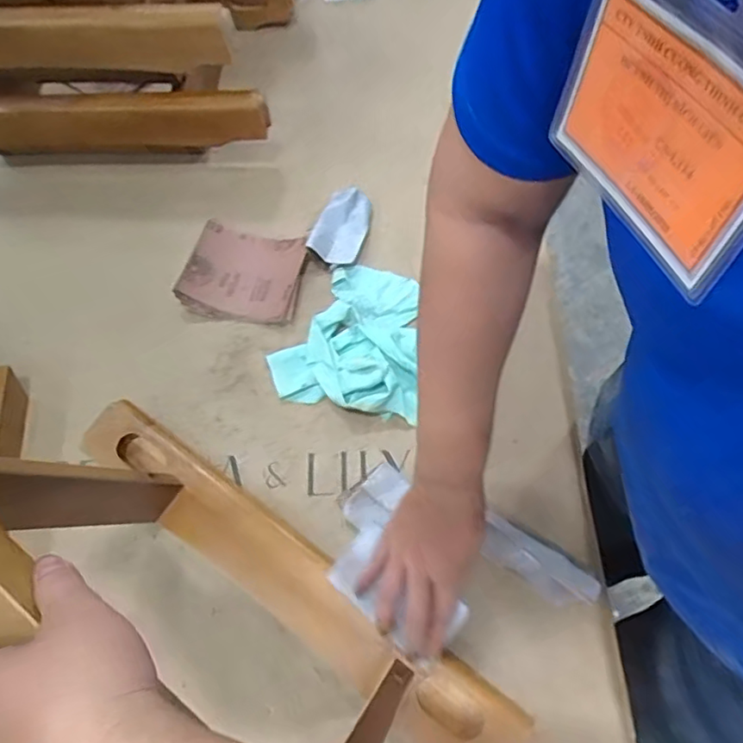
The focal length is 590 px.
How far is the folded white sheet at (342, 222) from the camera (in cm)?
71.8
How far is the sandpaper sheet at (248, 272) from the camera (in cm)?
69.9
